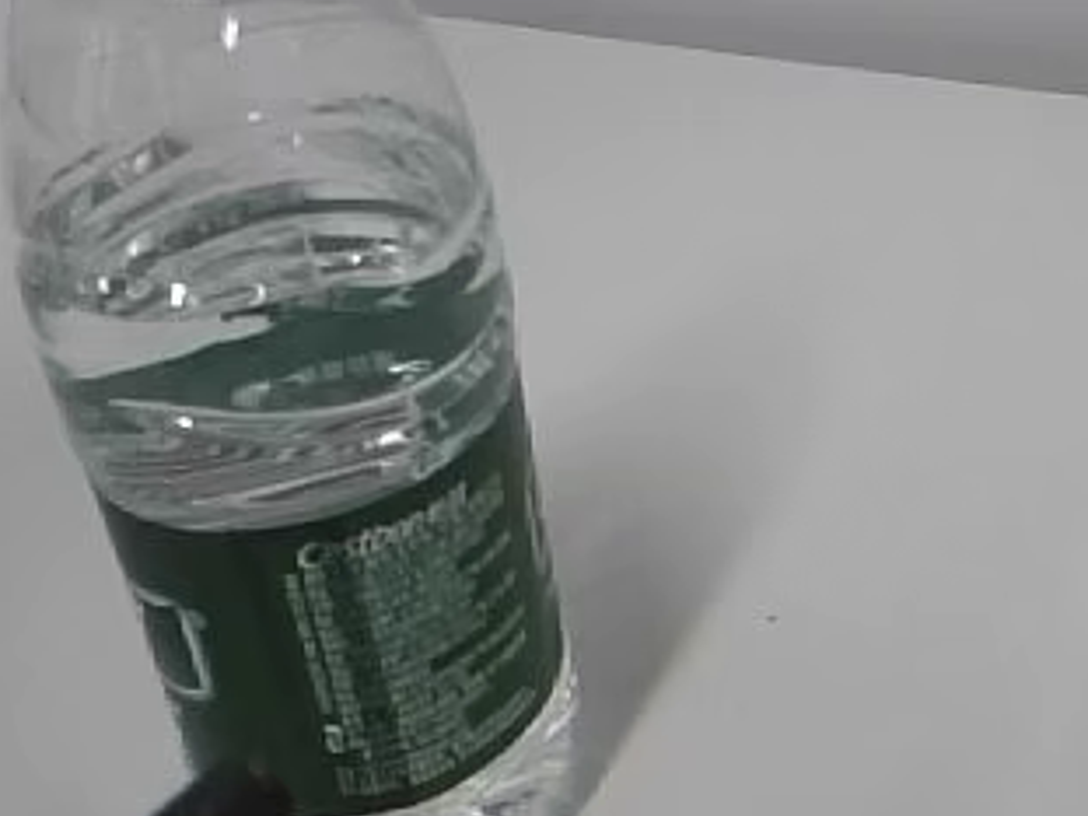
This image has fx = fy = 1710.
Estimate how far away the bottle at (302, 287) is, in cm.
20.3
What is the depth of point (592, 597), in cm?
31.9
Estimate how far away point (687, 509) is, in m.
0.338
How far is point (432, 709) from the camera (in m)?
0.232
